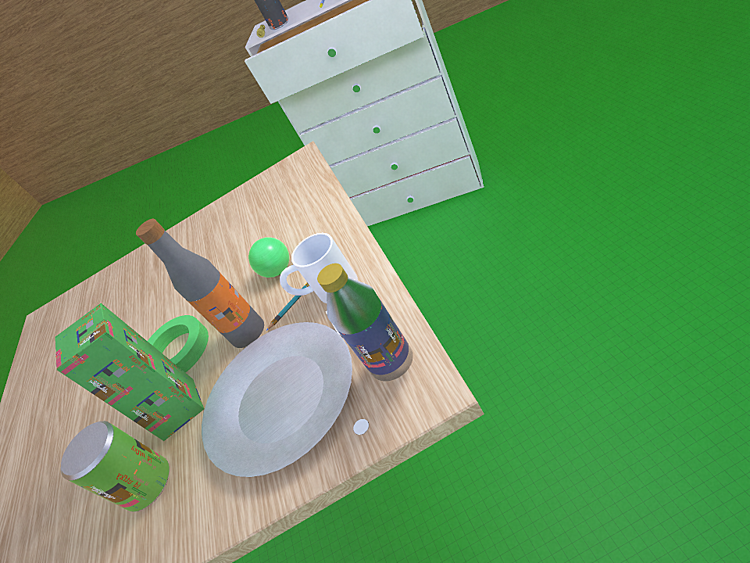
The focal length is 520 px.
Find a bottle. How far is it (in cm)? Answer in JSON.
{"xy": [204, 287], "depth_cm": 71.3}
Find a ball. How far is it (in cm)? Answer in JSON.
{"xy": [269, 257], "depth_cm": 83.6}
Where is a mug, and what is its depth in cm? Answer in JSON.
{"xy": [310, 255], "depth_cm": 78.4}
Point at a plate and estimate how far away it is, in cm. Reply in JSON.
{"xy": [276, 399], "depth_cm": 69.1}
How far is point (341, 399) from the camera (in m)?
0.63
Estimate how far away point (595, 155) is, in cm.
183.9
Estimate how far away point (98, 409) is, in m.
0.85
